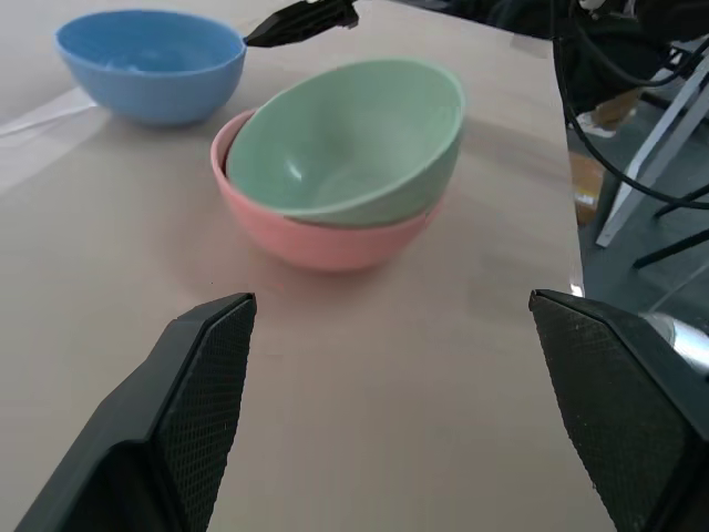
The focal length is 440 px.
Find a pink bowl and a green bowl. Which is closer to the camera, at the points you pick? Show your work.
Pink bowl: pixel (321, 248), depth ≈ 20.9 cm
Green bowl: pixel (352, 149), depth ≈ 29.4 cm
Comparison: 20.9 < 29.4
Closer: pink bowl
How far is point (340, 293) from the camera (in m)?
0.245
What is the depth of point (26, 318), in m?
0.208
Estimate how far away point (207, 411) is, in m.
0.070
